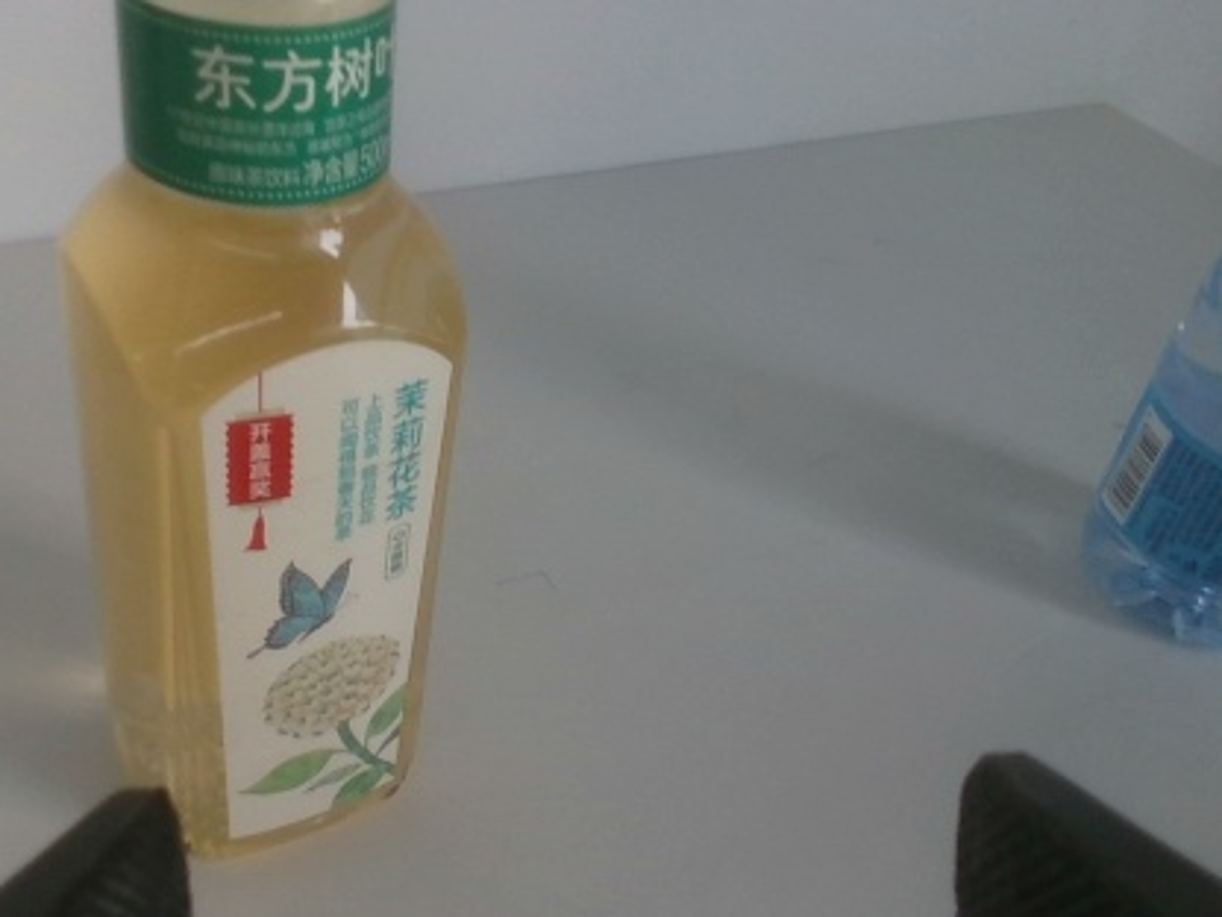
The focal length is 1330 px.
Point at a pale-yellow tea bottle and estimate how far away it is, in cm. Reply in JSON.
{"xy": [262, 292], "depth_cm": 20.5}
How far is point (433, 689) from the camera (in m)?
0.33
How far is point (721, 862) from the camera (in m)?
0.30
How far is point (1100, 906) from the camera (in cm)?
9.2
